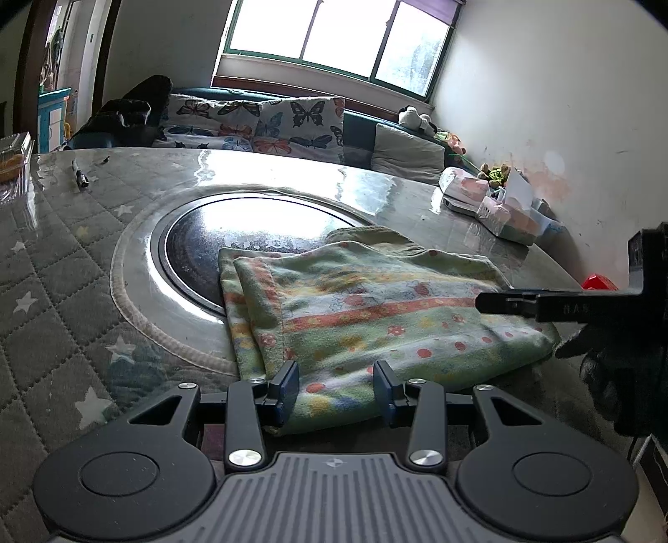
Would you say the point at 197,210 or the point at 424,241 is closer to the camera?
the point at 197,210

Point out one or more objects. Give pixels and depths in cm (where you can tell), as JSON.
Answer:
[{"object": "round black inset", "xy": [234, 233], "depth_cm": 29.7}, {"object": "pen", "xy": [80, 176]}, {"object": "quilted table cover", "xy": [54, 292]}]

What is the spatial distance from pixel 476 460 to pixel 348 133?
7.110ft

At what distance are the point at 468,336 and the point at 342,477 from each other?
19.5cm

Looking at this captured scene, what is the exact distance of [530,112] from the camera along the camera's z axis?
1.636 m

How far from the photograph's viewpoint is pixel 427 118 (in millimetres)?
2180

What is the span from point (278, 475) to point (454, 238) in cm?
46.3

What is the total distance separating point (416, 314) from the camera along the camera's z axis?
0.225 m

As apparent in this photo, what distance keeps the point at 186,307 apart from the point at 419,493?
0.199 metres

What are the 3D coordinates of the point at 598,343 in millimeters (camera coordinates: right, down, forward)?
(215, 41, 183)

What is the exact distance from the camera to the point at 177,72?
4.594 ft

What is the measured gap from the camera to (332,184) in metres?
0.492

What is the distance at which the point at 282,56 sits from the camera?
208.4 cm

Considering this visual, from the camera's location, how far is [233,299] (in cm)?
20.9

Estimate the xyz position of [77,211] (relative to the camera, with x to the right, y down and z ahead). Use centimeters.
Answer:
(-28.8, -9.1, 24.5)

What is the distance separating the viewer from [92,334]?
151mm

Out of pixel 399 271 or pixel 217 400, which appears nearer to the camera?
pixel 217 400

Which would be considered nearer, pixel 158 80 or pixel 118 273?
pixel 118 273
